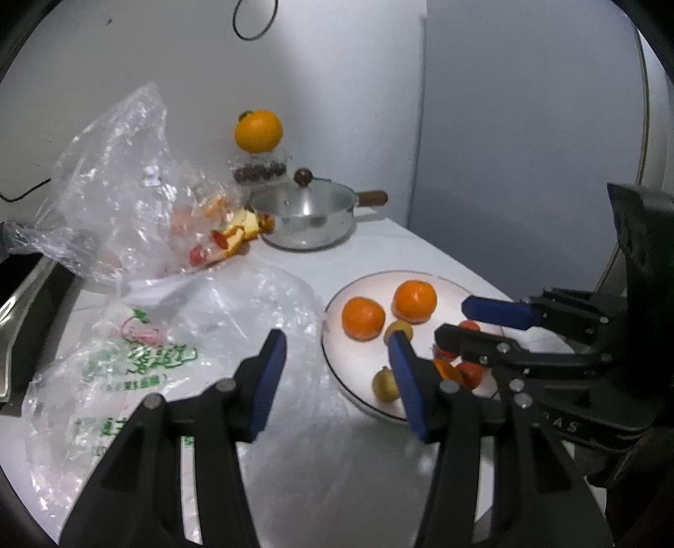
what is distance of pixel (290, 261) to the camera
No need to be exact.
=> About 0.35 meters
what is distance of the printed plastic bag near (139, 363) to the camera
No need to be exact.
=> About 0.19 meters
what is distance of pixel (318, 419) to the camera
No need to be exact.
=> About 0.16 meters
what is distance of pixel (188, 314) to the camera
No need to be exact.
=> About 0.21 meters
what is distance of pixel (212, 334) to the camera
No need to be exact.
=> About 0.22 meters
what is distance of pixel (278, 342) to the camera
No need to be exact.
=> About 0.11 meters
